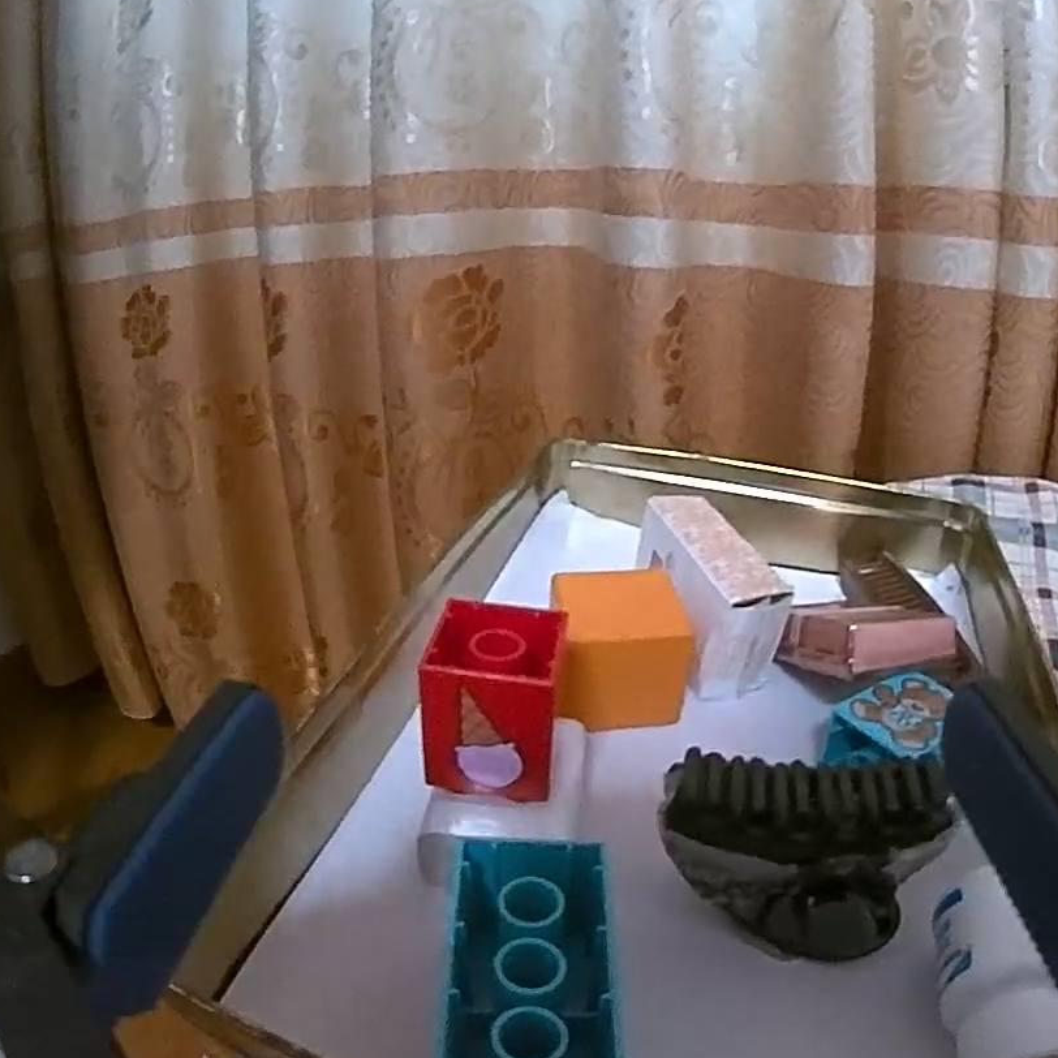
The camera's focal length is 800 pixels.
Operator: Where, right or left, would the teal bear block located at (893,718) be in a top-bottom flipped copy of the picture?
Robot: Right.
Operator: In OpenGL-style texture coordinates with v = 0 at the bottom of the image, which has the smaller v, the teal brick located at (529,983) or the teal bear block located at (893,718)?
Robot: The teal brick.
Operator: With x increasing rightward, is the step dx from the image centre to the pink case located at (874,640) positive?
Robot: Yes.
